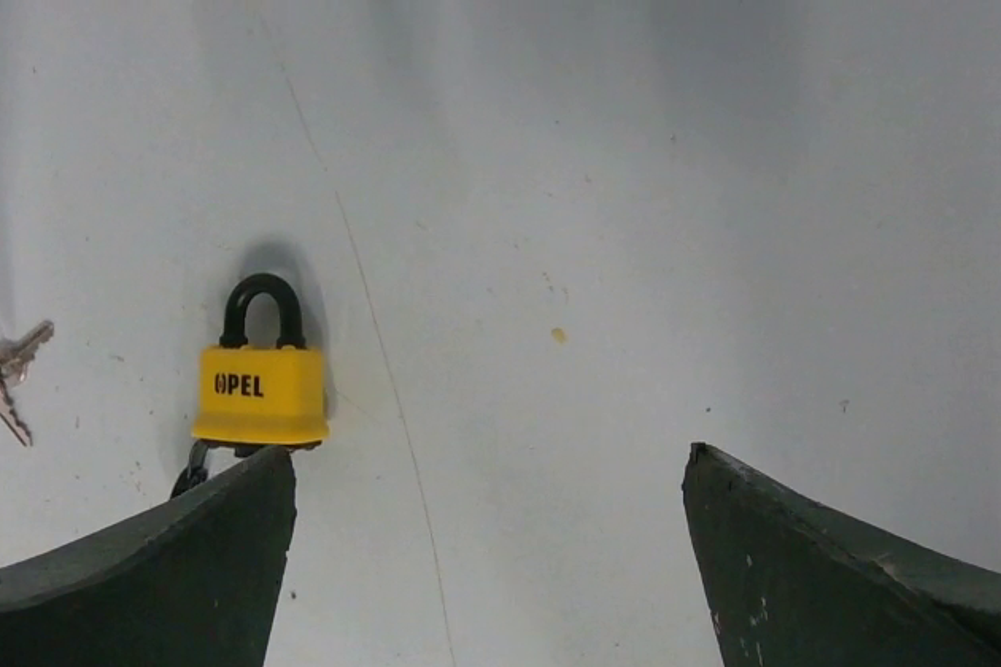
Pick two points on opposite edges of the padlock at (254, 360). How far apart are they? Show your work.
Real span: about 4.5 cm
Edge pixels: (200, 363), (321, 357)
Apparent span = sqrt((321 - 200)^2 + (363 - 357)^2) = 121 px
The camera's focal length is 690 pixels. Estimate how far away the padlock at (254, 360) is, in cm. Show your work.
Distance = focal length * real span / apparent span = 690 * 4.5 / 121 = 25.7 cm
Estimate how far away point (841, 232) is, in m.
0.215
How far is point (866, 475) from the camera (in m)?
0.222
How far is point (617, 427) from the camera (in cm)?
24.0
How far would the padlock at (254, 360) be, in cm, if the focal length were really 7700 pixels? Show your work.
Distance = focal length * real span / apparent span = 7700 * 4.5 / 121 = 286.4 cm
